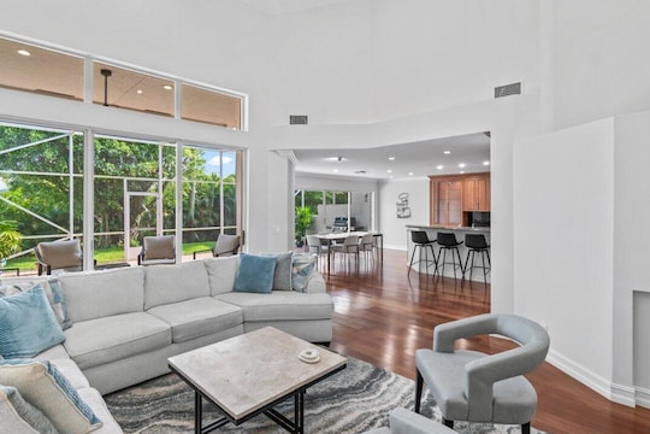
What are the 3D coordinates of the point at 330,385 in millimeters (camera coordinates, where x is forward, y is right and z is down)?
(2874, 41, 1380)

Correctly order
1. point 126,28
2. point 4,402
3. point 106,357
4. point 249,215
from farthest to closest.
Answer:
point 249,215, point 126,28, point 106,357, point 4,402

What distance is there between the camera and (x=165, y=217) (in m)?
5.22

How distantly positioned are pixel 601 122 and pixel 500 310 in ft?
7.69

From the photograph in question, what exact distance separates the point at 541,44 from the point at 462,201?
5926 mm

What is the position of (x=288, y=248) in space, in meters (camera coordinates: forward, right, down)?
(6.40, -0.69, 0.59)

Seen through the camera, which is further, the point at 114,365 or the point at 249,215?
the point at 249,215

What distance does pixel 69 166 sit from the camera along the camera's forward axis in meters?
4.25

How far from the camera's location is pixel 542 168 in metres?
3.46

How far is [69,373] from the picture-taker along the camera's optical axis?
84.7 inches

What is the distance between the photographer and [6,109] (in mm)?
3652

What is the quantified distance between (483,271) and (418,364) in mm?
5100

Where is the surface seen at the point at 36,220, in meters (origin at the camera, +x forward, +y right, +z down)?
(4.08, -3.47, 0.03)

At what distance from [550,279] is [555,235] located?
431 millimetres

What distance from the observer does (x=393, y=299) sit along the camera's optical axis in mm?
5511

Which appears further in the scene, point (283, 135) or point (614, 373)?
point (283, 135)

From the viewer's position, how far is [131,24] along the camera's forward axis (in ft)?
15.1

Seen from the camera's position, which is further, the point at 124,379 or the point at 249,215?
the point at 249,215

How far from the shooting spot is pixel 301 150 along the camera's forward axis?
6146 millimetres

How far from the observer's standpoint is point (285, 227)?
6.33 meters

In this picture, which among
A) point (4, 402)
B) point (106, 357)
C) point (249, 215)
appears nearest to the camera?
point (4, 402)

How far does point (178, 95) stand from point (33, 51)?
1728mm

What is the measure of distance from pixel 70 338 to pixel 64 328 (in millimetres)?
214
